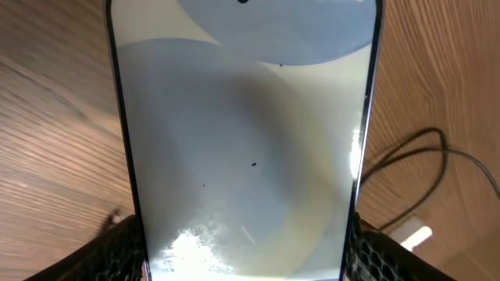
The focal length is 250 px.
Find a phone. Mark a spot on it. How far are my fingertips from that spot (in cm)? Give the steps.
Where the fingertips would meet: at (248, 230), depth: about 9.5 cm
Phone: at (245, 72), depth: about 7.0 cm
Forward = object depth - fingertip depth = 7.0 - 9.5 = -2.5 cm
Right of the fingertips: about 0.0 cm
Down from the fingertips: about -5.2 cm
Straight-line distance = sqrt(forward^2 + right^2 + down^2) = sqrt((-2.5)^2 + 0.0^2 + (-5.2)^2) = 5.8 cm
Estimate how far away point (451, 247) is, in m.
0.631
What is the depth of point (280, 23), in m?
0.066
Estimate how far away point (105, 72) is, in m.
0.157
